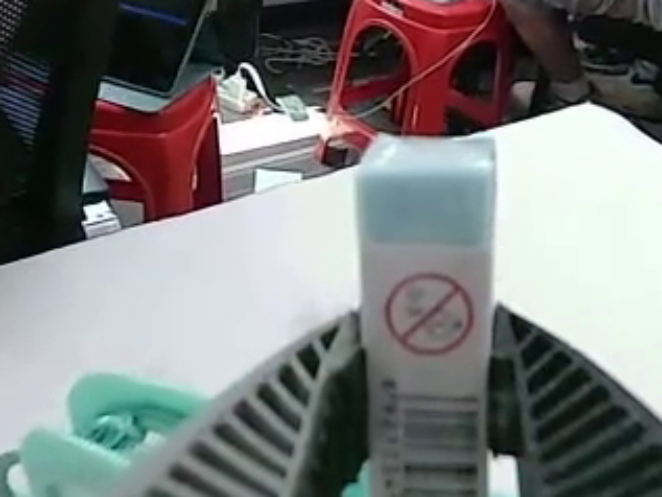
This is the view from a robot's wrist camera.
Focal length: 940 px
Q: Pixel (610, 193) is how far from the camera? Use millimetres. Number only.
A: 627
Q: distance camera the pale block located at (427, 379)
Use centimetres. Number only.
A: 12.1
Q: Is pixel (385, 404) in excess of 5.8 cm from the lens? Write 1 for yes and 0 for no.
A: 1
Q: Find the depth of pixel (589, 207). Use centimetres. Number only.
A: 61.1
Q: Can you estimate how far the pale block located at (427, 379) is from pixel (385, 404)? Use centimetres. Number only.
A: 0.7
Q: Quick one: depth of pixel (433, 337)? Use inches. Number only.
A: 4.7
